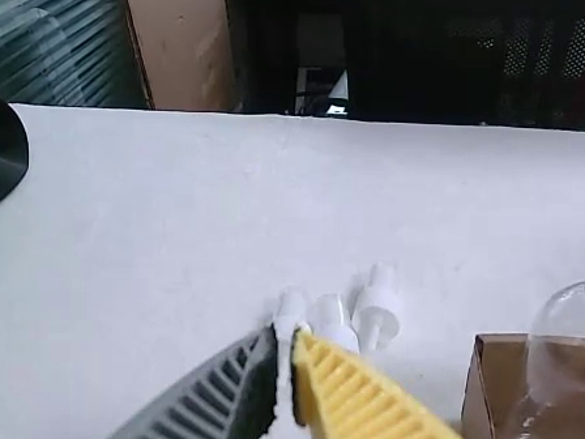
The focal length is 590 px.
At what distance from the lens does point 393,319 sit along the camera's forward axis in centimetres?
29.4

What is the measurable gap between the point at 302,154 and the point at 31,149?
22.6 cm

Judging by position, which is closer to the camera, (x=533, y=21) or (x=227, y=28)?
(x=533, y=21)

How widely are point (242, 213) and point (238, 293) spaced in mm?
80

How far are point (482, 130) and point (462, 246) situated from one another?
14.5 centimetres

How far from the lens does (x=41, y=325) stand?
0.331 metres

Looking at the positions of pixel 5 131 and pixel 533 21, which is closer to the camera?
pixel 5 131

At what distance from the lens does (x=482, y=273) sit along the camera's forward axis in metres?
0.341

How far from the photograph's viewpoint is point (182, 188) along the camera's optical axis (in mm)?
436

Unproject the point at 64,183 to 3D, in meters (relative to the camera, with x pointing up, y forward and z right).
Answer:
(0.027, 0.453, -0.171)

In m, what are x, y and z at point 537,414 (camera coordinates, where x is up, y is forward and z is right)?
(-0.068, 0.203, 0.086)

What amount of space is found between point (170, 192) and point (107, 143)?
0.104m

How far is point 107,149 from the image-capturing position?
1.613ft

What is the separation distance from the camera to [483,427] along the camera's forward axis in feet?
0.678

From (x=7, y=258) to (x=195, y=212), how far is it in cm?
12.0

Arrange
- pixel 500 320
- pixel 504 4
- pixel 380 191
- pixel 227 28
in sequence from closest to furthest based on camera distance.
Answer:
pixel 500 320
pixel 380 191
pixel 504 4
pixel 227 28

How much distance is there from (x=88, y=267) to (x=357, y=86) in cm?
49.9

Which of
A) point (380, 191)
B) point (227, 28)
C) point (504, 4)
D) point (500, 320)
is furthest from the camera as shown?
point (227, 28)

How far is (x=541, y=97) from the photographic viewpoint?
71.4cm

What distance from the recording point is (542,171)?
41.4 centimetres

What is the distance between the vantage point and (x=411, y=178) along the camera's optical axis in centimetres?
42.8

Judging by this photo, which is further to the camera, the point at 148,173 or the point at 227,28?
the point at 227,28

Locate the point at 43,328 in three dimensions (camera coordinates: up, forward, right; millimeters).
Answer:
(-59, 329, -135)
